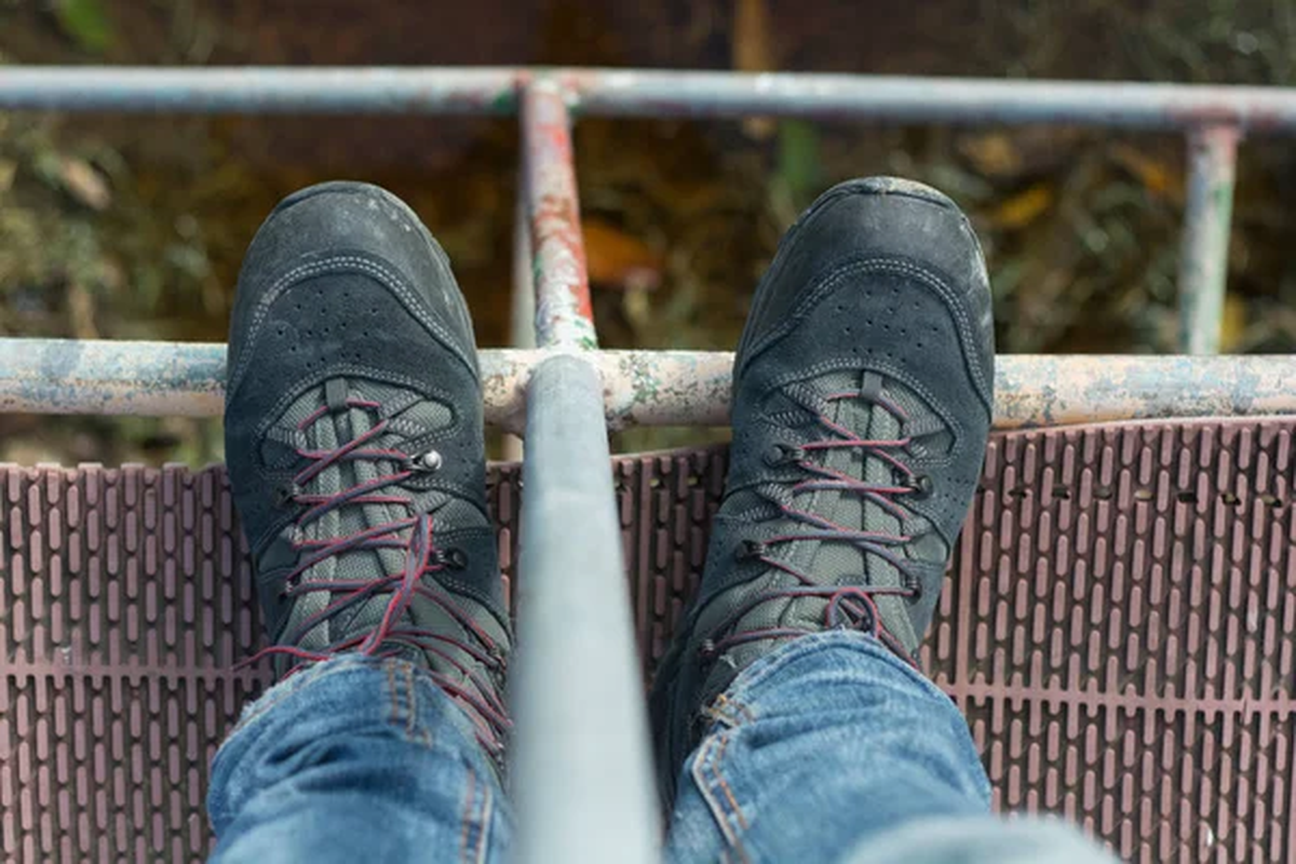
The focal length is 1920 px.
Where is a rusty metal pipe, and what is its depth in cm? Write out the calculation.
Position in the image: (556, 221)
Opposite edges: (541, 81), (569, 348)
Size in pixels = sqrt((569 - 541)^2 + (348 - 81)^2) = 268 px
Physical size: about 12.2 cm
Depth = focal length * physical size / size in pixels = 1920 * 12.2 / 268 = 87.4 cm
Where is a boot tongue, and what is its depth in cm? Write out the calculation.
Position in the image: (353, 476)
Opposite edges: (344, 638), (370, 383)
Size in pixels = sqrt((370 - 344)^2 + (638 - 383)^2) = 256 px
Physical size: about 11.2 cm
Depth = focal length * physical size / size in pixels = 1920 * 11.2 / 256 = 84.0 cm
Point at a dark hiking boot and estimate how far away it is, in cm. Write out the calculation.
Position in the image: (843, 441)
Opposite edges: (670, 795), (934, 191)
Size in pixels = sqrt((934 - 670)^2 + (795 - 191)^2) = 659 px
Physical size: about 29.3 cm
Depth = focal length * physical size / size in pixels = 1920 * 29.3 / 659 = 85.4 cm
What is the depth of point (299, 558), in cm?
81.5
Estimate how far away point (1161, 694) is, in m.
0.852
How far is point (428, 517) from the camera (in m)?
0.823
